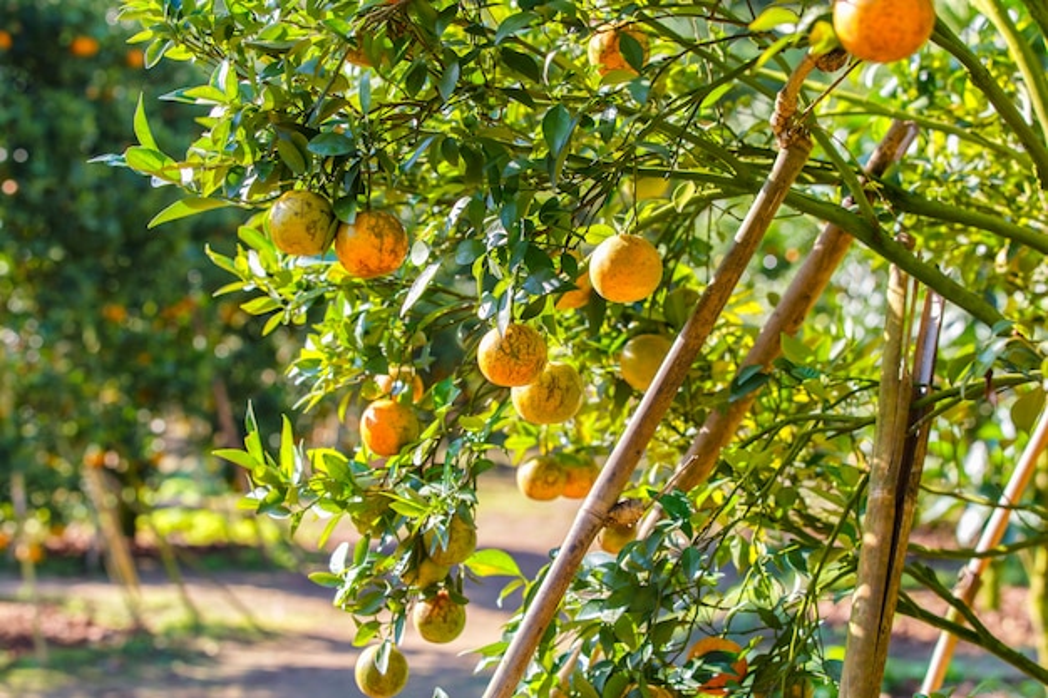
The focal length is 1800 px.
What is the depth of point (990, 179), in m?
2.48
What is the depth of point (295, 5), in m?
1.64
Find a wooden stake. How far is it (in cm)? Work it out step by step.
Position in the image: (780, 325)
Edge pixels: (643, 536), (908, 124)
Size in pixels = sqrt((908 - 643)^2 + (536 - 124)^2) = 490 px
Real size ≈ 55.5 cm
Depth = focal length * real size / size in pixels = 1800 * 55.5 / 490 = 203.9 cm
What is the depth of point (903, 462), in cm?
175.3
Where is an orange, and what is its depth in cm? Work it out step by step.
Position in the image: (370, 245)
Edge pixels: (335, 253), (405, 235)
Size in pixels = sqrt((405 - 335)^2 + (253 - 235)^2) = 72 px
Real size ≈ 6.8 cm
Depth = focal length * real size / size in pixels = 1800 * 6.8 / 72 = 170.0 cm
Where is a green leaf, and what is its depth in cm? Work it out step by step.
Position in the image: (186, 210)
Edge pixels: (149, 221), (226, 201)
Size in pixels = sqrt((226 - 149)^2 + (221 - 201)^2) = 80 px
Real size ≈ 7.5 cm
Depth = focal length * real size / size in pixels = 1800 * 7.5 / 80 = 168.8 cm
